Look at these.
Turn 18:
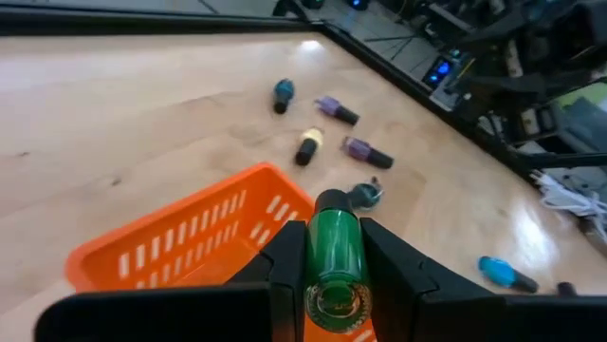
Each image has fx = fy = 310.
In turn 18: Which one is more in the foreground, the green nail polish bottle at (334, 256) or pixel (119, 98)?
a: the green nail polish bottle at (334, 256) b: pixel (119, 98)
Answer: a
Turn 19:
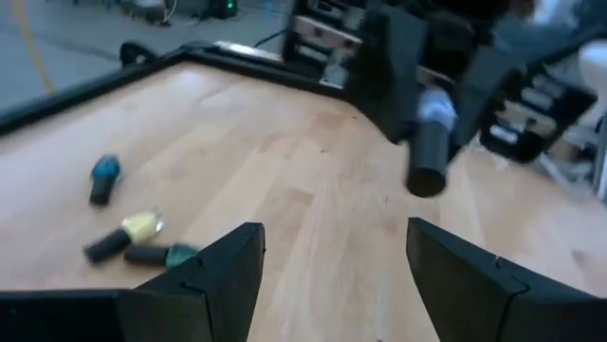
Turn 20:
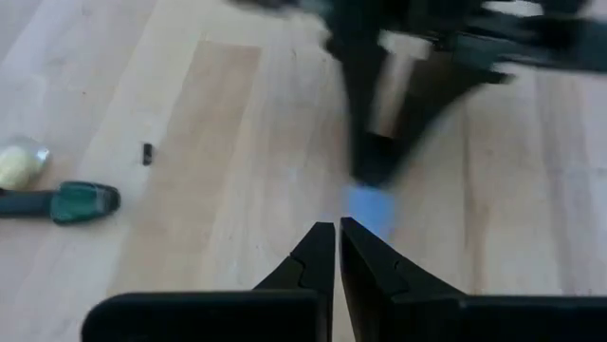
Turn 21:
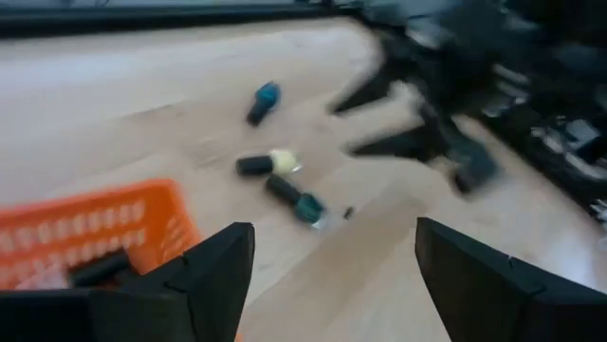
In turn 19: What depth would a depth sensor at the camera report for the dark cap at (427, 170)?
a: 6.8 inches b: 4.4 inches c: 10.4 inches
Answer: b
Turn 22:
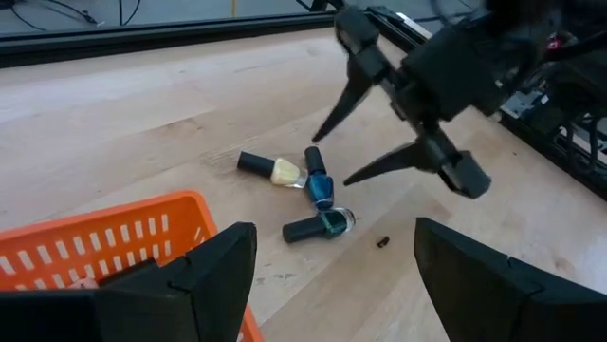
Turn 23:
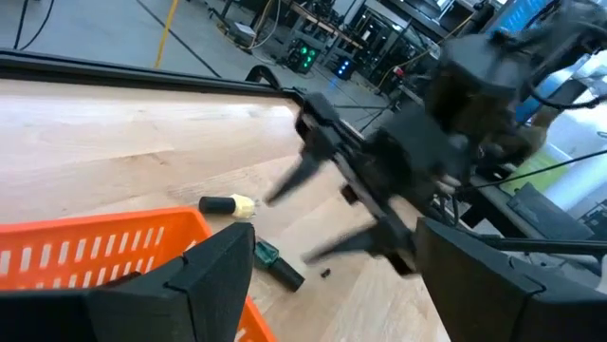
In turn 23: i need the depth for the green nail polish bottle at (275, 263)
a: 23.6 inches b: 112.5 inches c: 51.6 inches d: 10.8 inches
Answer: d
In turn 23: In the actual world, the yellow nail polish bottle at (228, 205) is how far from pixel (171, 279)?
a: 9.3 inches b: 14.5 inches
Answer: a
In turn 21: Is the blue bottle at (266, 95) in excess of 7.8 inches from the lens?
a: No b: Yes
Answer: b
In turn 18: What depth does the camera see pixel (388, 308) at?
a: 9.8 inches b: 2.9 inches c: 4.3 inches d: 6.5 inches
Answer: b
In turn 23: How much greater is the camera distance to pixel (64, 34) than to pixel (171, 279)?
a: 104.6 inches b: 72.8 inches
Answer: b
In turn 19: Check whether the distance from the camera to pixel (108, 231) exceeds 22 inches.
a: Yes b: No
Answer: b
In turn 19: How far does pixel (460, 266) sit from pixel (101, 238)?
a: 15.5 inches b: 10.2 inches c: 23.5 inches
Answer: b
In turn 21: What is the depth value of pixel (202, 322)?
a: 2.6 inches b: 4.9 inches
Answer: a
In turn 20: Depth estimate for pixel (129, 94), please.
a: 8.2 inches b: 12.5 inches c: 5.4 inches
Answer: a
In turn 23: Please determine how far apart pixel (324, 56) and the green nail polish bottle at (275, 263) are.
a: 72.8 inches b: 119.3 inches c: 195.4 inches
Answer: c
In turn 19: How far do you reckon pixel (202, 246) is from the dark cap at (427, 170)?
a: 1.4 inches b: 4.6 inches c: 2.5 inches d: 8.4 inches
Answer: d
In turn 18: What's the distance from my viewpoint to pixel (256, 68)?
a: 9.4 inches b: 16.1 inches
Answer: b
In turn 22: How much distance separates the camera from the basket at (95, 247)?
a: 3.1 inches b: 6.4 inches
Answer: b
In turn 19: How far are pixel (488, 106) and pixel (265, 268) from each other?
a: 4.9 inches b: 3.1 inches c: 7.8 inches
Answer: c
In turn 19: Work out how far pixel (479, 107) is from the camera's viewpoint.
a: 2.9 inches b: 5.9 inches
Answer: b
